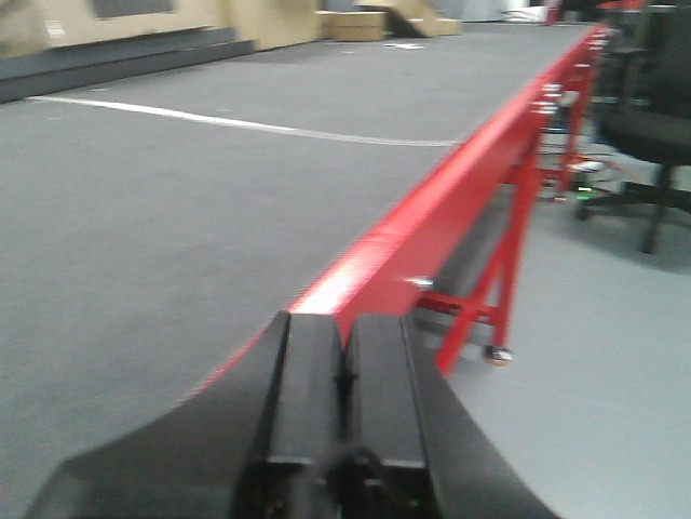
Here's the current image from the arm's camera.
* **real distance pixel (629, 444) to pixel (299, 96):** 118 cm.
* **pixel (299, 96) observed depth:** 110 cm.
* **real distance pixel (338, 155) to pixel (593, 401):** 123 cm.
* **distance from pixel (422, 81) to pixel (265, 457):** 110 cm.
